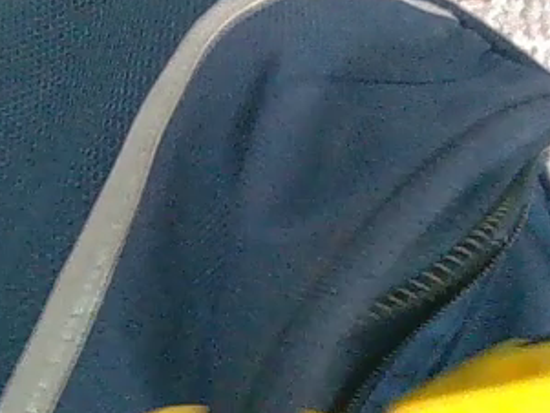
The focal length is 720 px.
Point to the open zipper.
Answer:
[444,267]

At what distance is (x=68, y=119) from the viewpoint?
135mm

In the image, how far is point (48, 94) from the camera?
5.38 inches

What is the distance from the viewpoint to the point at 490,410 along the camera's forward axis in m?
0.145

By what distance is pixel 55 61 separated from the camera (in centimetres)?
13.8
